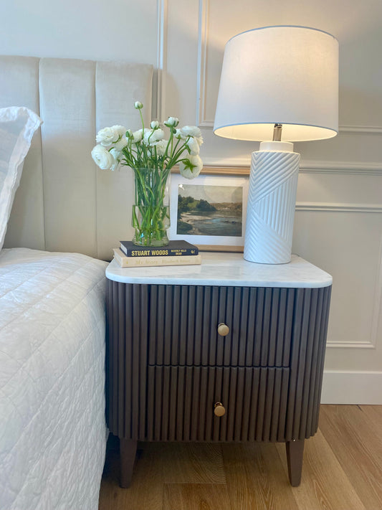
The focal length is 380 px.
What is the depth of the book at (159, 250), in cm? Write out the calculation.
Edge pixels: (119, 249), (197, 248)
True size ≈ 23.2 cm
Size in pixels = √((197 − 119)² + (249 − 248)²) = 78 px
Distance from the camera = focal length × true size / size in pixels = 380 × 23.2 / 78 = 113.0 cm
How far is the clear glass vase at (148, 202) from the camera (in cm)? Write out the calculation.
Edge pixels: (151, 168), (151, 246)
True size ≈ 24.0 cm
Size in pixels = 246 − 168 = 78 px
Distance from the camera = focal length × true size / size in pixels = 380 × 24.0 / 78 = 116.9 cm
